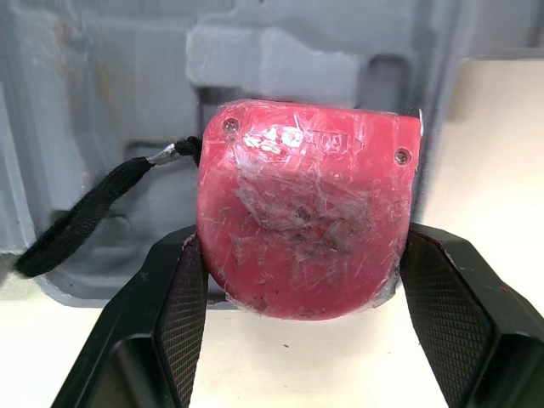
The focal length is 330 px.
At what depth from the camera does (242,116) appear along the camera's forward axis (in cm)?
8.5

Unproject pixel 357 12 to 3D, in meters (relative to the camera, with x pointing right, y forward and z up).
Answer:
(0.024, 0.093, 0.054)

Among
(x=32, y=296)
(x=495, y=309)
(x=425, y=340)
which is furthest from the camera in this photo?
(x=32, y=296)

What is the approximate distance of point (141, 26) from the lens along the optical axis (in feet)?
0.296

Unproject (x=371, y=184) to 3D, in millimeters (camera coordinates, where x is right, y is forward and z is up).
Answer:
(24, 83, 5)

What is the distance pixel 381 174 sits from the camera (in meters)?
0.083

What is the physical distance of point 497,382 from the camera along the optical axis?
0.060 m

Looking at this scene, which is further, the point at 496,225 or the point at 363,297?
the point at 496,225

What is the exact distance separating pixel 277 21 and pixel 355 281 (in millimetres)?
73

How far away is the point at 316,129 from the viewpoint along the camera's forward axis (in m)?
0.084

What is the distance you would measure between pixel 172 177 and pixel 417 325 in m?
0.083

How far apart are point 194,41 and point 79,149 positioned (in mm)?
45

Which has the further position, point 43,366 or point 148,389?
point 43,366

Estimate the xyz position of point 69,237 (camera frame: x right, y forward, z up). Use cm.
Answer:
(-5.7, 9.3, -0.9)

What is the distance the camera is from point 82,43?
8.9 centimetres

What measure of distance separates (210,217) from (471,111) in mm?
91

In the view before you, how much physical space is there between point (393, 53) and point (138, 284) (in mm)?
91

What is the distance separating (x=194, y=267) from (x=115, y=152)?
0.045 metres

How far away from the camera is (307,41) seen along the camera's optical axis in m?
0.091

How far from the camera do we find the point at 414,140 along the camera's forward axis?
0.277ft

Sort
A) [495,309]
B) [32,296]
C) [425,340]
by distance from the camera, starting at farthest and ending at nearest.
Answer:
1. [32,296]
2. [425,340]
3. [495,309]

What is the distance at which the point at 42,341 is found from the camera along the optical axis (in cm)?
12.3

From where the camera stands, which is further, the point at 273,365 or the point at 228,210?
the point at 273,365
